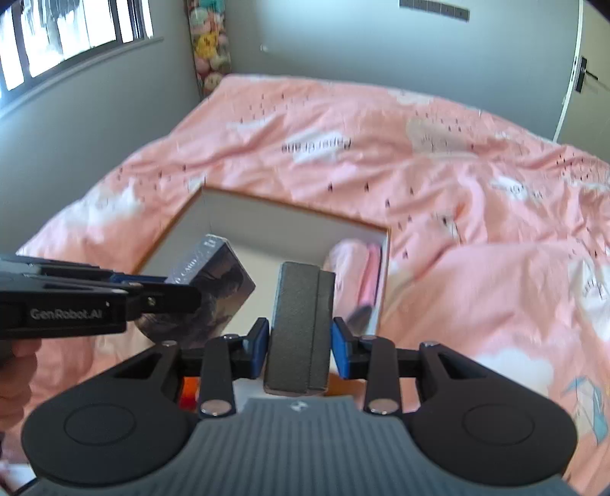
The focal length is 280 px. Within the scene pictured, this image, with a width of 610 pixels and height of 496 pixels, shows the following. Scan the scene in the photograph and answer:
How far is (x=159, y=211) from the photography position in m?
0.548

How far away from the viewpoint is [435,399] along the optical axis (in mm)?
55

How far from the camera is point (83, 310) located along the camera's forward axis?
0.091 m

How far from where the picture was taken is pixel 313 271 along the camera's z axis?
152 millimetres

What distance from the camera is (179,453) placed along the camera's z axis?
0.133 ft

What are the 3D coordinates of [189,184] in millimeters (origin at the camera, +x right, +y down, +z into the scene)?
(-252, -163, 597)

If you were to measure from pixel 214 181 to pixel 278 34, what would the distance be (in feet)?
5.382

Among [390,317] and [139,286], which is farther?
[390,317]

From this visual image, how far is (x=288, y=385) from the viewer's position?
0.120 meters

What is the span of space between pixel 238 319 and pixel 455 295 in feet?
1.013

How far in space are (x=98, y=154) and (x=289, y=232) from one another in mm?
1478

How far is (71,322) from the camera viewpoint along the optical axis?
85 millimetres

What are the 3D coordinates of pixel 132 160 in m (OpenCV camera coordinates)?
(-0.471, -0.268, 0.662)

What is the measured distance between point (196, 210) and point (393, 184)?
388 mm

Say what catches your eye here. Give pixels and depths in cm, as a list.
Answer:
- pink pouch [355,267]: 37.6 cm

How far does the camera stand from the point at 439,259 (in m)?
0.451

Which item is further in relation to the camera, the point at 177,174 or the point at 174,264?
the point at 177,174

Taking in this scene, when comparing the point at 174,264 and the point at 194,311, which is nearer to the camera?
the point at 194,311
